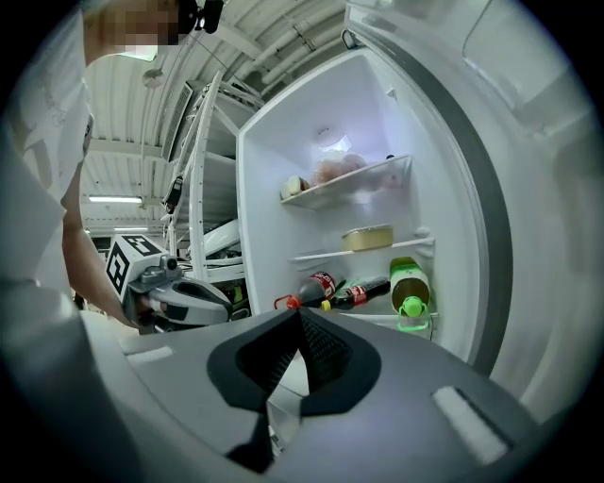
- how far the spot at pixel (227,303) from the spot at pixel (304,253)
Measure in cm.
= 40.2
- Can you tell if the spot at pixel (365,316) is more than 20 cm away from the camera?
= yes
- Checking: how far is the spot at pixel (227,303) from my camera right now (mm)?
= 156
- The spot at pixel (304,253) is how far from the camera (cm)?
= 54.5
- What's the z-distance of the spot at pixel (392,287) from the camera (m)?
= 0.287
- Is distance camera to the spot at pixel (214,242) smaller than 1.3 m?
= yes
